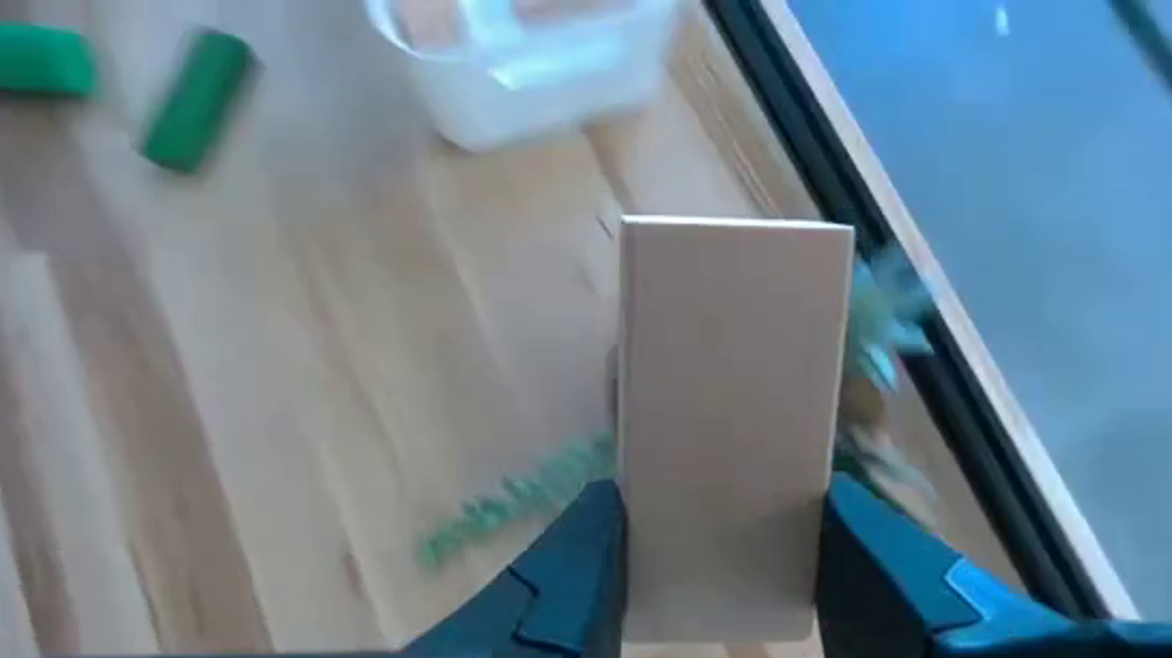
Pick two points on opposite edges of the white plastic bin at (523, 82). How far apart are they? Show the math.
Real size ≈ 12.5 cm
Edges: (407, 75), (661, 75)
Size in pixels = 661 - 407 = 254 px
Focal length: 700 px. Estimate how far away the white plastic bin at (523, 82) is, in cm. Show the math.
Depth = focal length * real size / size in pixels = 700 * 12.5 / 254 = 34.4 cm
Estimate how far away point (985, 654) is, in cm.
5.5
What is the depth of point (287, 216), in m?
0.35
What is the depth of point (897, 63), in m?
1.46
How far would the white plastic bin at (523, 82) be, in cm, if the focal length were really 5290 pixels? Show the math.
Depth = focal length * real size / size in pixels = 5290 * 12.5 / 254 = 260.3 cm
